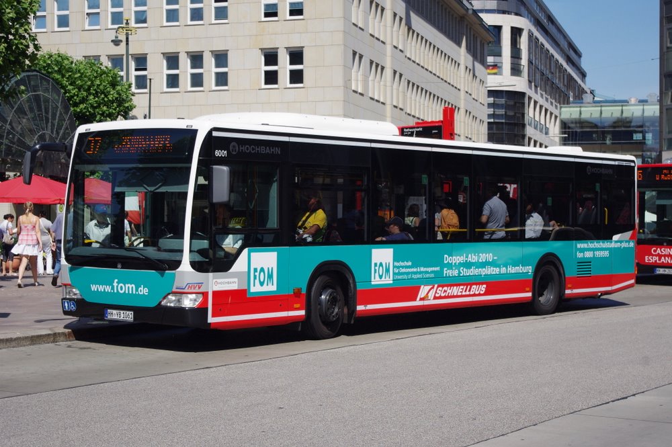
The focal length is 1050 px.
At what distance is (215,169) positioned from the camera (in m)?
11.8

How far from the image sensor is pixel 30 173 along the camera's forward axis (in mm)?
12828

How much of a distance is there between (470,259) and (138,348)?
5.64 meters

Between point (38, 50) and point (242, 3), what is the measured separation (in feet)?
125

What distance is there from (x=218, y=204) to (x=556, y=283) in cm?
812

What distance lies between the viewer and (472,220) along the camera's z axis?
53.4 ft

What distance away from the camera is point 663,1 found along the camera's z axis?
72438mm

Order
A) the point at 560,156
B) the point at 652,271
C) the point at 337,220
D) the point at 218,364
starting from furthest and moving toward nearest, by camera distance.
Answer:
1. the point at 652,271
2. the point at 560,156
3. the point at 337,220
4. the point at 218,364

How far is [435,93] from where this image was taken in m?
70.6

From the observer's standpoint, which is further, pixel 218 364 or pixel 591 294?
pixel 591 294

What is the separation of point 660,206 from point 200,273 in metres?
17.4

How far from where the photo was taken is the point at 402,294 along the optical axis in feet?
49.1

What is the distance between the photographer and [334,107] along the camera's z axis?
5194 centimetres

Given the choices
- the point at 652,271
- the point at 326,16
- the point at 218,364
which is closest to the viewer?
the point at 218,364

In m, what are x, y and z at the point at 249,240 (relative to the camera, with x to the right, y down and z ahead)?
(-1.03, 0.20, 12.59)

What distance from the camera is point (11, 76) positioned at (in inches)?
736

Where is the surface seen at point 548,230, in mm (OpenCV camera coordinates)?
(3626, 115, 17984)

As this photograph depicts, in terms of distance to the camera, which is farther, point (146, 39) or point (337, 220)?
point (146, 39)

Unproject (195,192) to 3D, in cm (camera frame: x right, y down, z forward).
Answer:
(-161, -35, 1202)

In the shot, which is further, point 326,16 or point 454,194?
point 326,16

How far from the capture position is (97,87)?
50.9 metres

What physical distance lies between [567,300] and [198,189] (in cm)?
1197

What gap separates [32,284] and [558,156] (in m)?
11.7
